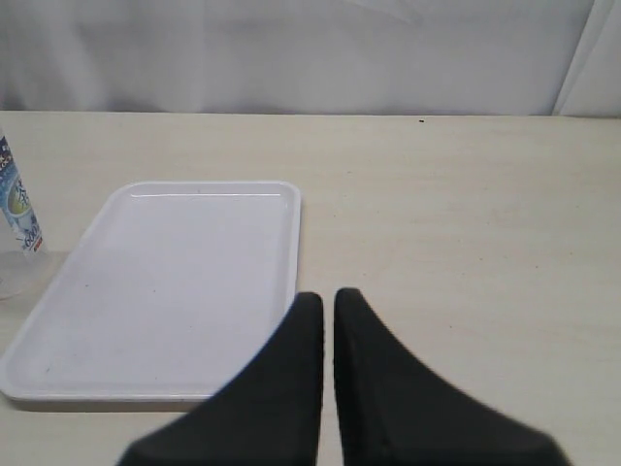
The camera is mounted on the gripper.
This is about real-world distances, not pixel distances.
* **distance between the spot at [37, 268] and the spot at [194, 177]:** 8 inches
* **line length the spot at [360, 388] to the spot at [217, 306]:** 13 inches
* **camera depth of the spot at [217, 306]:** 15 inches
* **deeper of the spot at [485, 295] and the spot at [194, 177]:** The spot at [194, 177]
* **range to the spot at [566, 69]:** 25 inches
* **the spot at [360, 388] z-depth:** 3 inches
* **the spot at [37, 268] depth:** 16 inches
